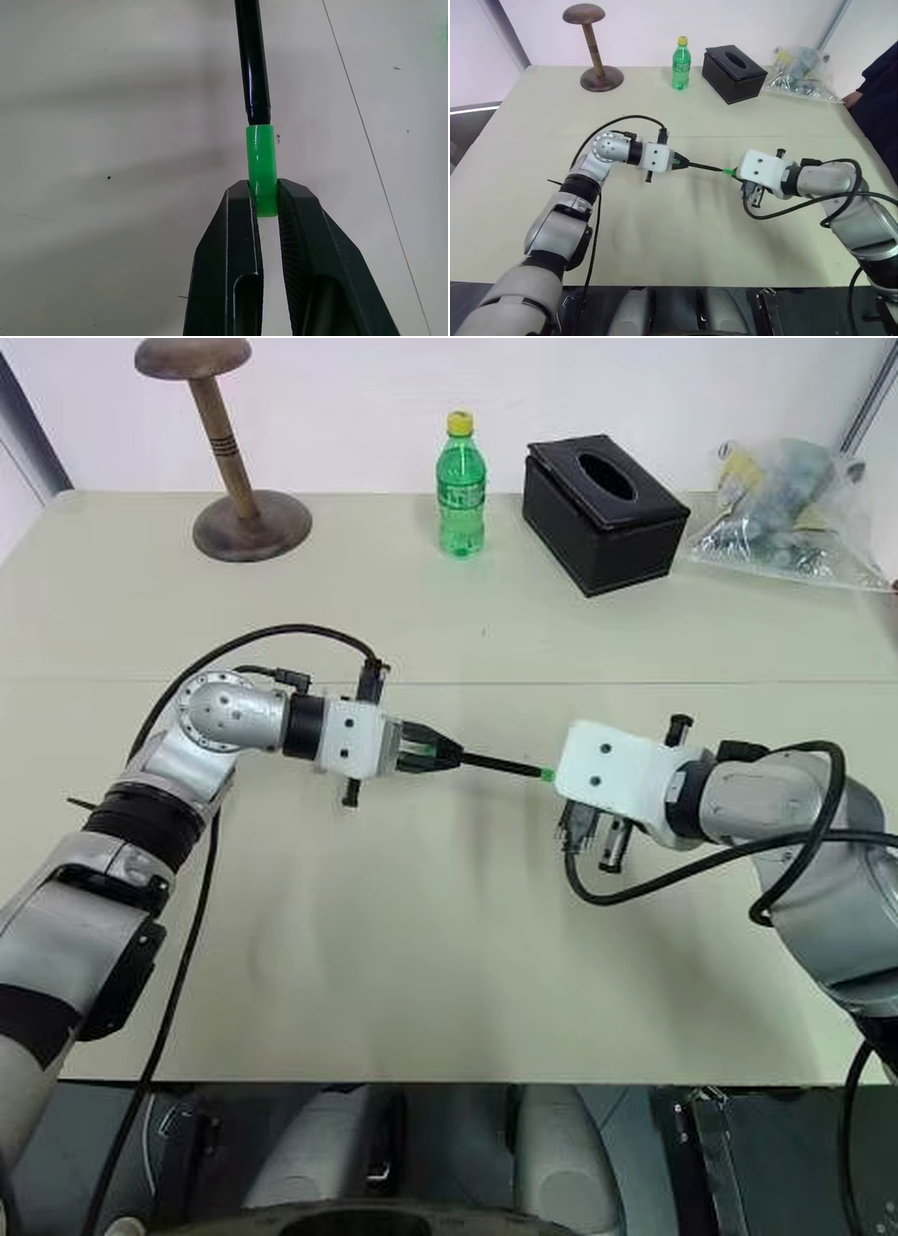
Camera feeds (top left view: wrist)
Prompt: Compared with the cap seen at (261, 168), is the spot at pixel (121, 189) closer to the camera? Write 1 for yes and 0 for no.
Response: 0

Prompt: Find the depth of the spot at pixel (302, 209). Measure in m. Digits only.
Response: 0.073

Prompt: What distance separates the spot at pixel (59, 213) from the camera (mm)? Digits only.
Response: 141

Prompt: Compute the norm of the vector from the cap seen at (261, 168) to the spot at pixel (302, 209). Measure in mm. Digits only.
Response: 27

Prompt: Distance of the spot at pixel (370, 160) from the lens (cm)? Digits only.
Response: 24.1

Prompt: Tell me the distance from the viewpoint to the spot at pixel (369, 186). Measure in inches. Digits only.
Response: 9.2

